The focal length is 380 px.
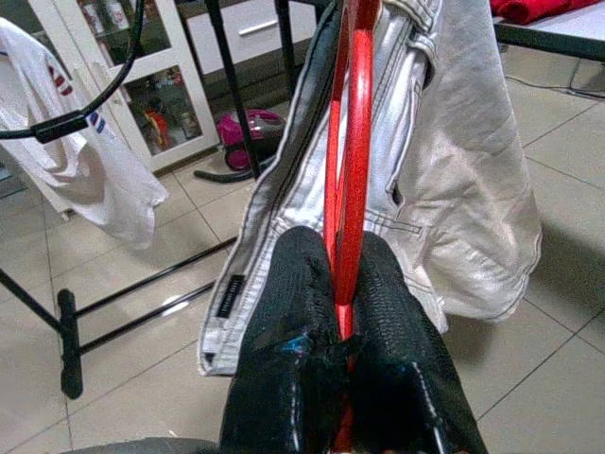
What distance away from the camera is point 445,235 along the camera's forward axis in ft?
1.425

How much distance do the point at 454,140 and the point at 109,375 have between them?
3.284 ft

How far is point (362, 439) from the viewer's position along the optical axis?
0.212ft

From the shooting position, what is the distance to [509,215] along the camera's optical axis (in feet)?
1.423

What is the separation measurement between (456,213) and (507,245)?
0.265 feet

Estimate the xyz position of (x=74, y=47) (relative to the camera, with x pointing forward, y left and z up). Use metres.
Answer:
(1.248, 0.739, 0.574)

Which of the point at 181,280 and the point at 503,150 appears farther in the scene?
the point at 181,280

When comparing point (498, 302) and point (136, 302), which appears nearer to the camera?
point (498, 302)

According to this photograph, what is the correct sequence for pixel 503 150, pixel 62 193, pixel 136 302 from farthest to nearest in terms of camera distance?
pixel 136 302
pixel 62 193
pixel 503 150

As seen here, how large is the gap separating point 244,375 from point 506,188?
1.404 ft

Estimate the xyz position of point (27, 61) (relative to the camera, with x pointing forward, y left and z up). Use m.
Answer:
(0.645, 0.459, 0.272)

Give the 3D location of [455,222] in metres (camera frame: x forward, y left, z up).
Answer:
(0.427, -0.172, 0.001)

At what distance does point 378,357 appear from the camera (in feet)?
0.199

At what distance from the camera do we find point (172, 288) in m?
1.155

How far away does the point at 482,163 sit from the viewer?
39.5 centimetres

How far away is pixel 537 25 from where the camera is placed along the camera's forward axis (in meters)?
0.461

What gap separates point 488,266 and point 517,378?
1.790 ft

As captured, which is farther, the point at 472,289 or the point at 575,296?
the point at 575,296

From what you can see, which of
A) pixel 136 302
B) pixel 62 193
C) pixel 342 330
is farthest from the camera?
pixel 136 302

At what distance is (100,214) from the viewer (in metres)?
0.855

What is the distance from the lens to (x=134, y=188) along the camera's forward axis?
2.795 feet

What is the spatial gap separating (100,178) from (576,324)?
3.682 ft

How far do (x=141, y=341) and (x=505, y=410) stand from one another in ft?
2.939
